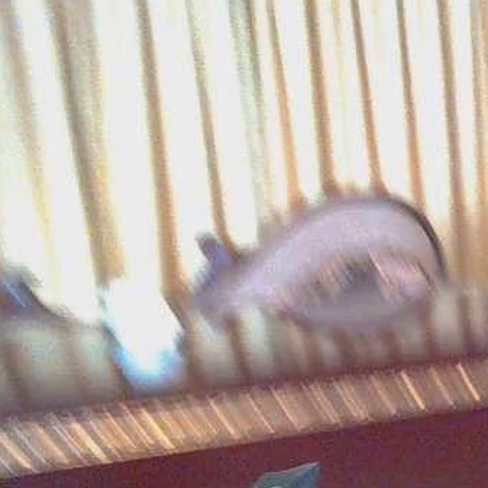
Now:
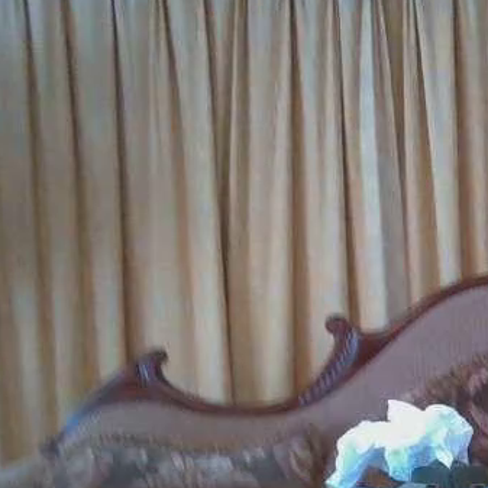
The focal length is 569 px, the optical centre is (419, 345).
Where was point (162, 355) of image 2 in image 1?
[31, 279]
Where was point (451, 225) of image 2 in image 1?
[310, 148]
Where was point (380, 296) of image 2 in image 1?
[247, 216]
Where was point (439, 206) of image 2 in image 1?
[298, 129]
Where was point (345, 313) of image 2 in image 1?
[214, 230]
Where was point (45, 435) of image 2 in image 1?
out of view
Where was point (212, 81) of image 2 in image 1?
out of view
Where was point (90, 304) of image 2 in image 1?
out of view
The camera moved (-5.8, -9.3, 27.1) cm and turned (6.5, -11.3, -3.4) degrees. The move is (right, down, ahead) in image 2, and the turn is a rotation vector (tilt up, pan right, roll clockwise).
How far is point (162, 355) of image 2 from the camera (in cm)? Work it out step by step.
Match in image 1: (31, 279)
Lens distortion: too large to triangulate
Depth by eye ≈ 171.9 cm
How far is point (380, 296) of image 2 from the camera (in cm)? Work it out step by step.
Match in image 1: (247, 216)
Lens distortion: small
Without the rotation = (247, 216) rotated by (-6.5, 11.3, 3.4) degrees = (372, 280)
Shift in y = 280 − 296 = -16 px
Pixels from centre = 280 − 345 = -65 px
Depth = (focal length × move down − pixels from centre × move ahead) / shift = (569 × (-9.3) − (-65) × 27.1) / (-16) = (-5291.7 − (-1761.5)) / (-16) = -3530.2 / (-16) = 220.6 cm
